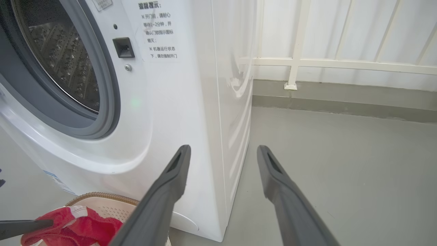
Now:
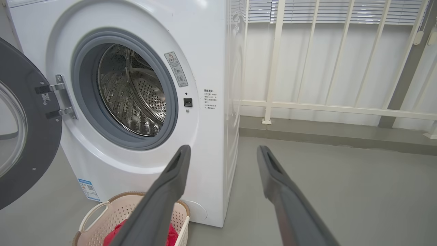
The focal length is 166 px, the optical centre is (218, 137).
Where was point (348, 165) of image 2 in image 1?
[401, 147]
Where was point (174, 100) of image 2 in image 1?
[101, 47]
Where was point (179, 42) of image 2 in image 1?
out of view
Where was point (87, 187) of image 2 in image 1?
[55, 179]
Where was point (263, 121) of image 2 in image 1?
[285, 86]
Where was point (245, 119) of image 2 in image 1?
[262, 84]
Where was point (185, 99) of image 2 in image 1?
[117, 42]
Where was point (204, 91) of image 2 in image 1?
[139, 8]
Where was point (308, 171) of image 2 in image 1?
[346, 155]
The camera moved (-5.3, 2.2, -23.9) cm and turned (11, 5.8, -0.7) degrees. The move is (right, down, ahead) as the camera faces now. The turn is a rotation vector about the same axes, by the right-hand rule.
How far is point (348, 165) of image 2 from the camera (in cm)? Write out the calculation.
Same point in image 1: (401, 147)
Lens distortion: too large to triangulate
Depth by eye ≈ 99.7 cm
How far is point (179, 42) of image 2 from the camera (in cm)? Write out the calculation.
Same point in image 1: out of view, so can't triangulate
Depth by eye ≈ 36.6 cm
